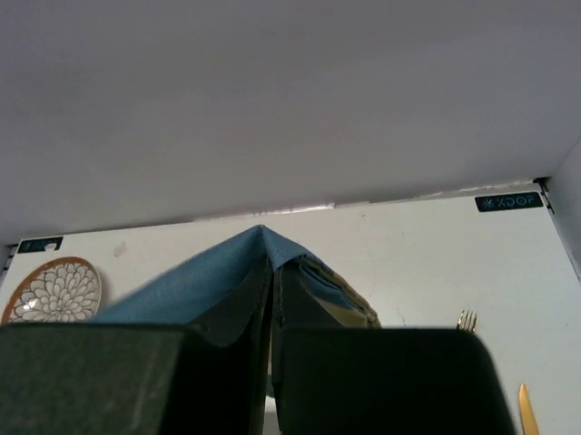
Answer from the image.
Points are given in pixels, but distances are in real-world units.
(1) Measure pixel (x=327, y=171) to pixel (x=404, y=120), straight line.
Solution: 160mm
(2) What's the depth to pixel (x=163, y=261)?
Solution: 719mm
(3) Please tell me the depth of pixel (x=199, y=194) as seen from the camera.
Solution: 686mm
(4) Which one is closer up, pixel (x=544, y=40) or pixel (x=404, y=120)?
Solution: pixel (x=544, y=40)
(5) How far are pixel (x=199, y=194) and pixel (x=163, y=261) from each other?
Solution: 159mm
(6) Please tell me the depth of pixel (x=379, y=114) as seen from the camera.
Solution: 527mm
(7) Pixel (x=452, y=335) is less than 70mm from camera, true?
Solution: yes
